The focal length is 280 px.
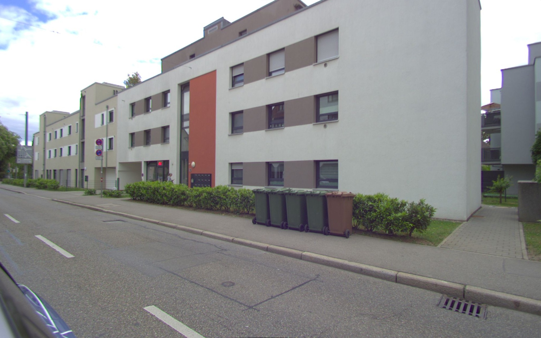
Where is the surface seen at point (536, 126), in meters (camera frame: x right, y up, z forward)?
(19.27, 2.87, 20.05)

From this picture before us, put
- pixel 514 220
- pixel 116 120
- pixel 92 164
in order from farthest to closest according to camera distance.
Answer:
pixel 92 164 > pixel 116 120 > pixel 514 220

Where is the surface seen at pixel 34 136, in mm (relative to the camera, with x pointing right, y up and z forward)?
(-46451, 6080, 56259)

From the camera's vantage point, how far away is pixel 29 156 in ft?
112

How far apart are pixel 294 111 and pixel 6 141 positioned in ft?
293

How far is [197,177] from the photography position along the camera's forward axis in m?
19.2

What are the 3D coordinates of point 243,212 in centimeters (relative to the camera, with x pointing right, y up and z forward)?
(-88, -167, 1080)

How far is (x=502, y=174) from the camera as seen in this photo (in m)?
22.2

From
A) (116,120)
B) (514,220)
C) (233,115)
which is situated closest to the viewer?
(514,220)

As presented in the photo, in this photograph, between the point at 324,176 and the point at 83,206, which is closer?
the point at 324,176

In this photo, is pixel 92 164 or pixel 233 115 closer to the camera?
pixel 233 115

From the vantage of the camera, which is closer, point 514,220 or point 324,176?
point 514,220

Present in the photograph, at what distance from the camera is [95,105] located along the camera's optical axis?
33489 mm

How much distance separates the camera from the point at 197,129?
64.3ft

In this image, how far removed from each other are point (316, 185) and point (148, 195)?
8554 millimetres

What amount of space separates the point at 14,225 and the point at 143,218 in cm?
376

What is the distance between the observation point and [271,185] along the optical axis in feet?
50.9

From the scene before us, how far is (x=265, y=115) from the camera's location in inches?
605

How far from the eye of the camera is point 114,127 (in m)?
29.5

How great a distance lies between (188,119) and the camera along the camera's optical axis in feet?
68.7

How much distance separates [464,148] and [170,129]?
62.3ft

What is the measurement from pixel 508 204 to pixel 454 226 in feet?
30.5

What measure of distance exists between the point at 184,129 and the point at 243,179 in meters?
7.59
